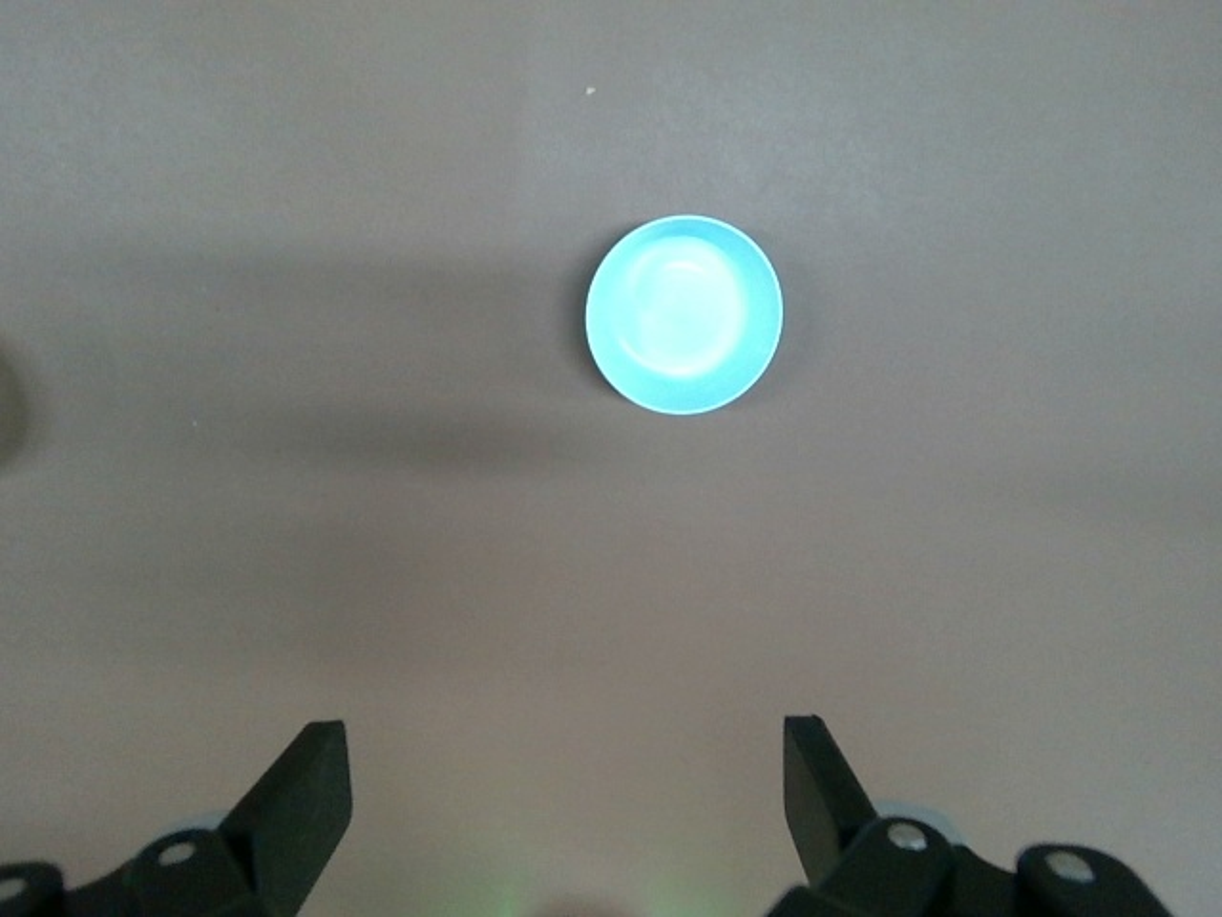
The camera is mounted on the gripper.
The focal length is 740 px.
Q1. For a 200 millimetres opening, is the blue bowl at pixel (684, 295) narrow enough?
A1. Yes

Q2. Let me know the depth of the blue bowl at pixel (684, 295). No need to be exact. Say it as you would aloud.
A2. Four hundred seventy-two millimetres

